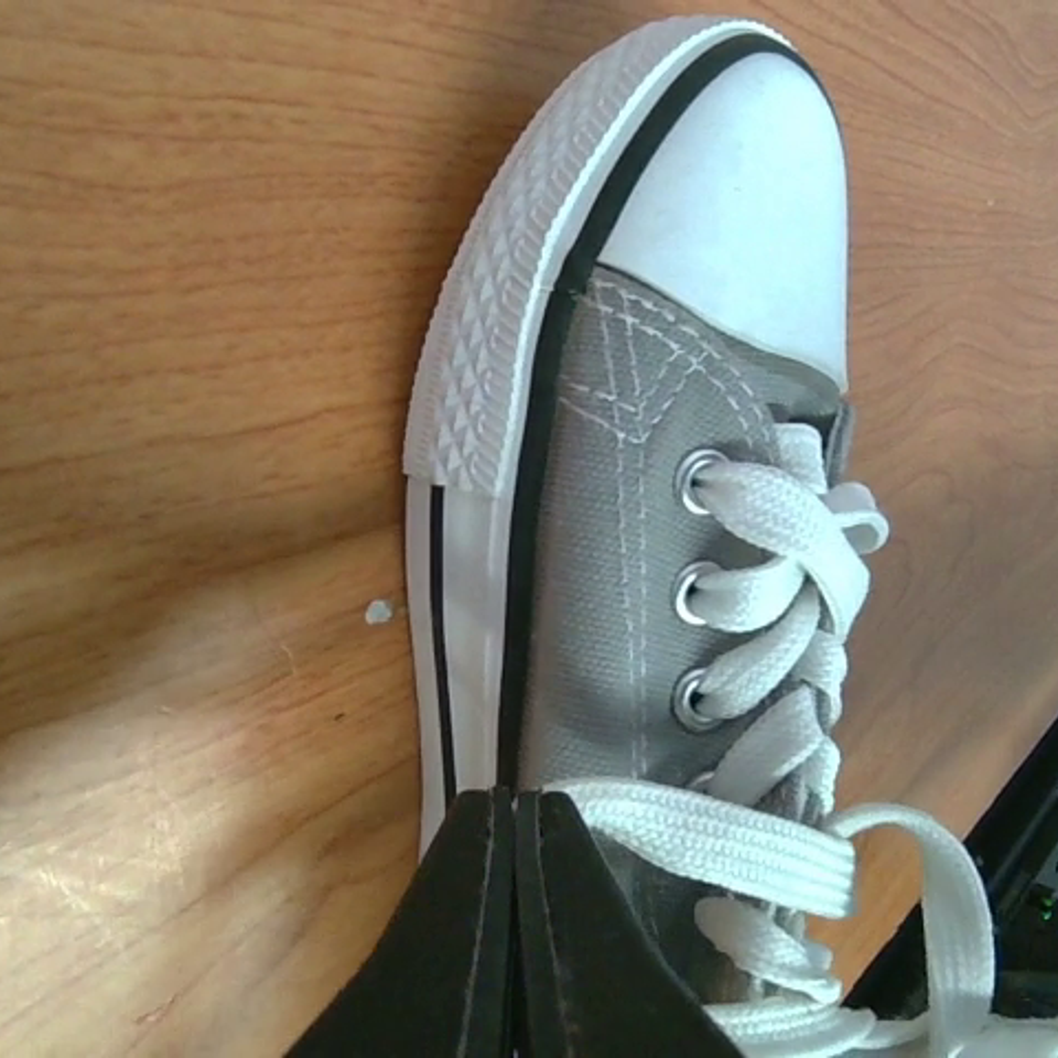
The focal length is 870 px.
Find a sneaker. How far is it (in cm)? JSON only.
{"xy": [638, 530], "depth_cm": 11.7}
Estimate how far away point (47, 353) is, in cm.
10.1
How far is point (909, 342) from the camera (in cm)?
27.1
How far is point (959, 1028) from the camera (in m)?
0.128
